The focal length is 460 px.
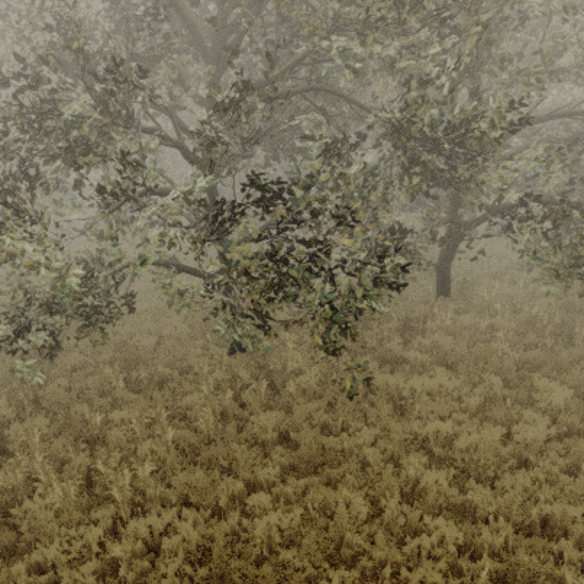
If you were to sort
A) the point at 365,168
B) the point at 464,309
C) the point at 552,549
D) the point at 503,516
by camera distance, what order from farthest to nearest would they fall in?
the point at 464,309
the point at 365,168
the point at 503,516
the point at 552,549

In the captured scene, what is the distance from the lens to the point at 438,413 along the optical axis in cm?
830

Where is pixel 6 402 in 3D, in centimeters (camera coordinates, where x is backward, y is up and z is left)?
(-902, -232, 599)

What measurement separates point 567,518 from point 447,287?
8.07m

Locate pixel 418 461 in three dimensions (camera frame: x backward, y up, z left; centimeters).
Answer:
(-708, -262, -190)

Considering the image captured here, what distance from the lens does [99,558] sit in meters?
5.34

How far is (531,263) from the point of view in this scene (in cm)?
1063

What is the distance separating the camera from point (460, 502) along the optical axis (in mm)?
6374

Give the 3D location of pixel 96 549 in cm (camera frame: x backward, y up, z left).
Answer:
(-535, -325, 246)

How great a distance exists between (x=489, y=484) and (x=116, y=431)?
5899mm

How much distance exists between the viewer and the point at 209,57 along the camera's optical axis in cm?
964

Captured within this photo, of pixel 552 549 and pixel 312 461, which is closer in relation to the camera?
pixel 552 549

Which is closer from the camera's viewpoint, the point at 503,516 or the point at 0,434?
the point at 503,516

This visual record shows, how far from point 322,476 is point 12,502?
15.9 ft

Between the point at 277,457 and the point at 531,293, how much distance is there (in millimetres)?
10548

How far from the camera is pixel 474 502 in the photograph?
6.23 m

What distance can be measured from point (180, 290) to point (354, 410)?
4.06 meters

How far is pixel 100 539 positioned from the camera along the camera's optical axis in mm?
5485

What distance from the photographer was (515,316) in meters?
12.0

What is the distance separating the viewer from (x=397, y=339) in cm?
1083

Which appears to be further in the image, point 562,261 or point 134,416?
point 562,261

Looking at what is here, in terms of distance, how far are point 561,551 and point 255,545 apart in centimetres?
368

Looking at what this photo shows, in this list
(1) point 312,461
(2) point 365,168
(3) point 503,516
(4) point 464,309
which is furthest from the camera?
(4) point 464,309
